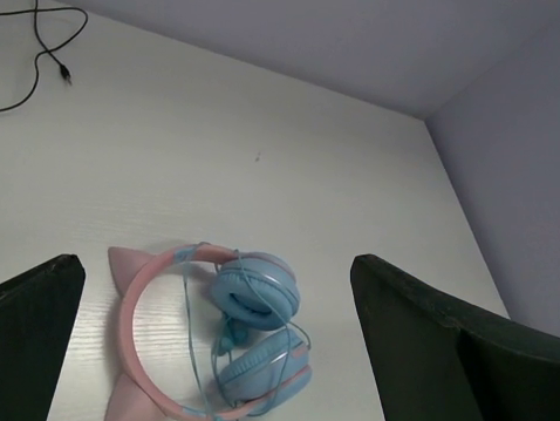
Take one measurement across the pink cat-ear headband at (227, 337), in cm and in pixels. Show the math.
True size ≈ 16.2 cm
Edge pixels: (117, 342), (297, 335)
Size in pixels = √((297 - 117)² + (342 - 335)²) = 180 px
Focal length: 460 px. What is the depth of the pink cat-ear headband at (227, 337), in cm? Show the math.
Distance from the camera = focal length · true size / size in pixels = 460 · 16.2 / 180 = 41.4 cm
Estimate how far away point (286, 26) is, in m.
0.69
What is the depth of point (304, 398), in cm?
48.0
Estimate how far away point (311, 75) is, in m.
0.79
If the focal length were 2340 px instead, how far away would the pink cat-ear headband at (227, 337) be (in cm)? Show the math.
Distance from the camera = focal length · true size / size in pixels = 2340 · 16.2 / 180 = 210.6 cm
